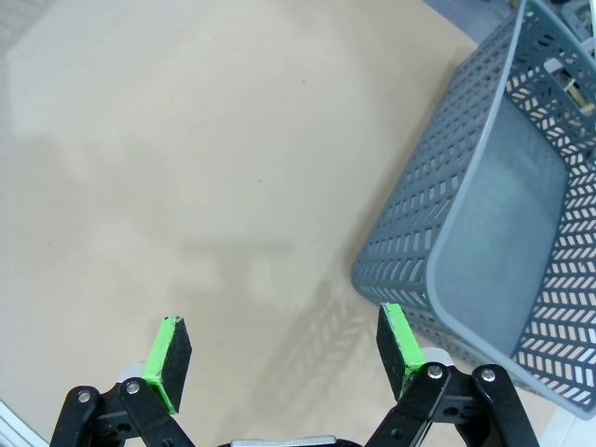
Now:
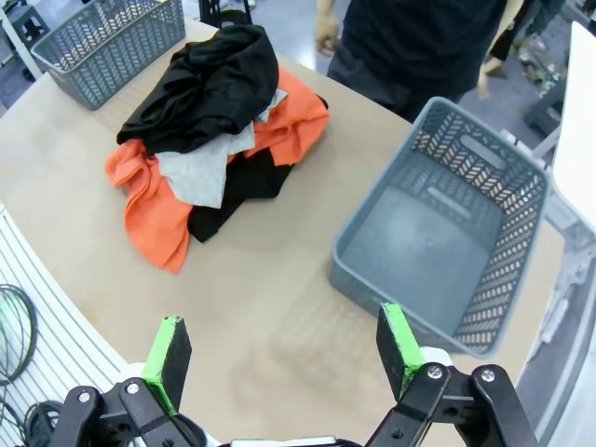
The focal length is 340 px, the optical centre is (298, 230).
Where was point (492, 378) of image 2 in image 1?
on the gripper
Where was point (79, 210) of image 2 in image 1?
out of view
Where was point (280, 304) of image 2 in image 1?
[269, 331]
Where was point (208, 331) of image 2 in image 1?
hidden
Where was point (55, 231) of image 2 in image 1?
out of view
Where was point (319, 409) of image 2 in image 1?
out of view
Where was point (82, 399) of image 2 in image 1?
on the gripper
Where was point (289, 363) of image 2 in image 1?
[289, 424]
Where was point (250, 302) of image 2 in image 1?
[214, 329]
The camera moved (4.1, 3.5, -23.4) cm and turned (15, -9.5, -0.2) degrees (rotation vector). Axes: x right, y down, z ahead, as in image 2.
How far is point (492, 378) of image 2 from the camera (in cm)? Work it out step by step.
In image 1: it moves with the camera, so can't triangulate
Depth by eye ≈ 8.4 cm
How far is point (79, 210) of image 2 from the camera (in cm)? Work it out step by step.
In image 1: out of view, so can't triangulate
Depth by eye ≈ 49.0 cm
